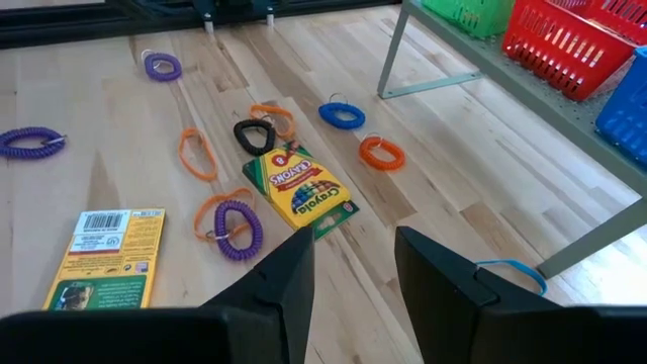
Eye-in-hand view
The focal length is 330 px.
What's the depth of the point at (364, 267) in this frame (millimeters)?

303

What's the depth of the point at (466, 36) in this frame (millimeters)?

333

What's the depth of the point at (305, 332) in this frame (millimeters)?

86

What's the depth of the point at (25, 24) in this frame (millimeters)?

452

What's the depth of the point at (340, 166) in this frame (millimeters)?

381

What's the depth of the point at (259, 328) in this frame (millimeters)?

46

